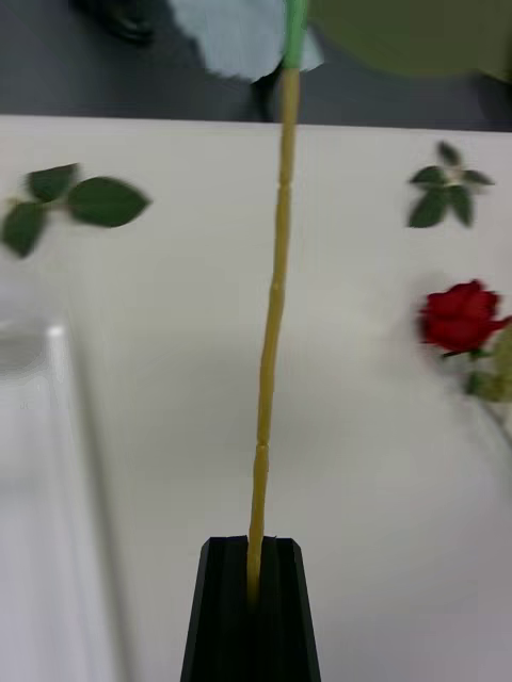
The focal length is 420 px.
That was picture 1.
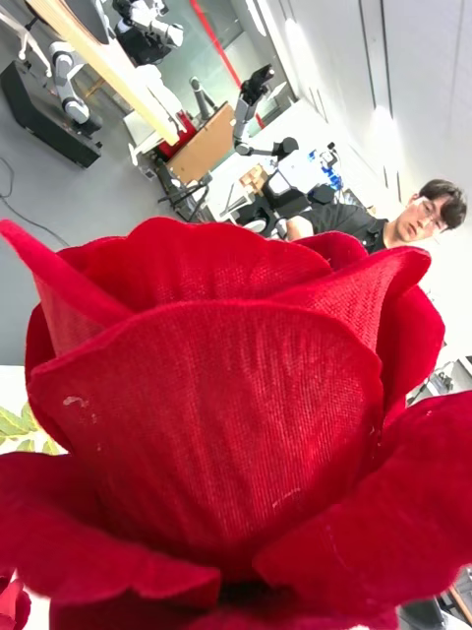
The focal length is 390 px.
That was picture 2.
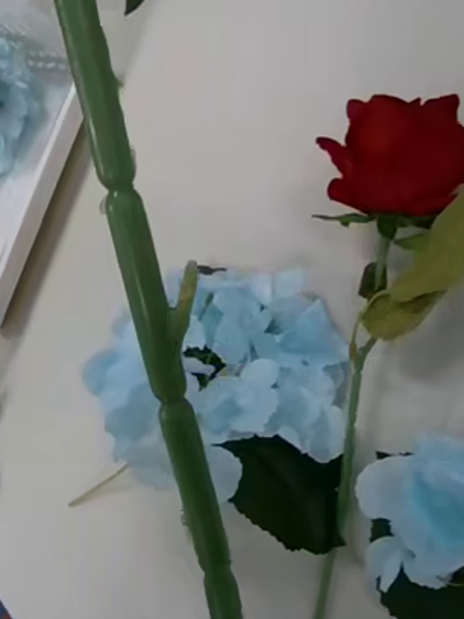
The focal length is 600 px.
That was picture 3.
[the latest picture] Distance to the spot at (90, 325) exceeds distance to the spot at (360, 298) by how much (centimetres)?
17.3
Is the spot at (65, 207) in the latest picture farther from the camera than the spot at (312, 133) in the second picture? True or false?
False
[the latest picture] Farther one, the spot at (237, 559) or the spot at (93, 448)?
spot at (93, 448)
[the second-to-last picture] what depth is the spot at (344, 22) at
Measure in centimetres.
367.5
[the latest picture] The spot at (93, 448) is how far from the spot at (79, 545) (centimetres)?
8.1
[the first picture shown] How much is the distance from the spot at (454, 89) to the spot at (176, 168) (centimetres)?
201.2
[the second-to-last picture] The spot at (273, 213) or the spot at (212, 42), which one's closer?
spot at (273, 213)
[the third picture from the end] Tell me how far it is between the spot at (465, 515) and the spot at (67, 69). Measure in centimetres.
154.5
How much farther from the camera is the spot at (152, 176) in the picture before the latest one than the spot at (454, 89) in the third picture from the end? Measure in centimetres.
348.8
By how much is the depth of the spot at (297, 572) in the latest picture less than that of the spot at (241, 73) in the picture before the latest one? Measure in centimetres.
543.5
